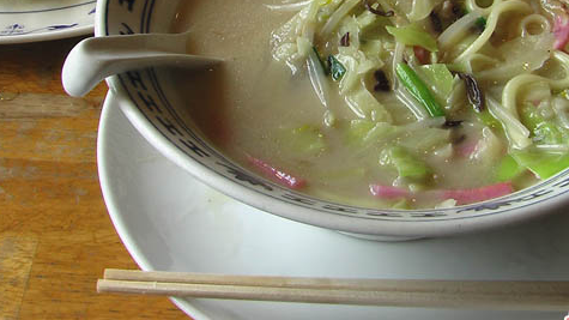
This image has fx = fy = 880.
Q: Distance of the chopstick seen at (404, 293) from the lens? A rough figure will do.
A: 28 centimeters
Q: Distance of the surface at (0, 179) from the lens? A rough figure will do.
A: 36 centimeters
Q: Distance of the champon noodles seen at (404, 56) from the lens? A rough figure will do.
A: 34 centimeters
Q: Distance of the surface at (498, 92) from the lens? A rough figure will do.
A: 33 centimeters
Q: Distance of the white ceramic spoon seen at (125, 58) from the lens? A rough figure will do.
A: 29 centimeters
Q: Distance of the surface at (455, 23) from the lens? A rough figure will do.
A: 35 centimeters
